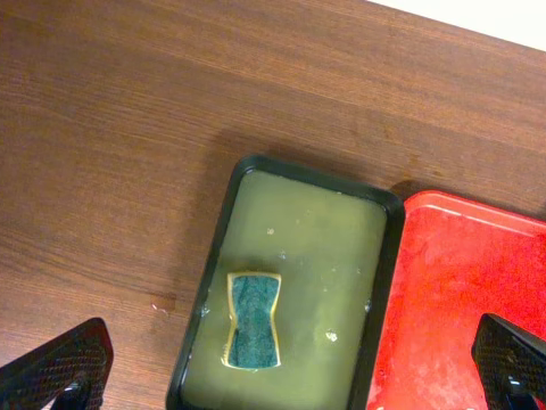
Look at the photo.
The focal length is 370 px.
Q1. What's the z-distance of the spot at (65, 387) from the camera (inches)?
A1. 3.2

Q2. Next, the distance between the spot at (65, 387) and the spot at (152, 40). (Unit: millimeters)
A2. 445

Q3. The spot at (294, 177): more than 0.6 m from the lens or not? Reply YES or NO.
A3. NO

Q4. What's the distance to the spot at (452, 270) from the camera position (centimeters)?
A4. 41.4

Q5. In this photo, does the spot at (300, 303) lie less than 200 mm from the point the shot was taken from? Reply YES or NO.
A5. NO

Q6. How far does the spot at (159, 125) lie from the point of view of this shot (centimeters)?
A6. 42.8

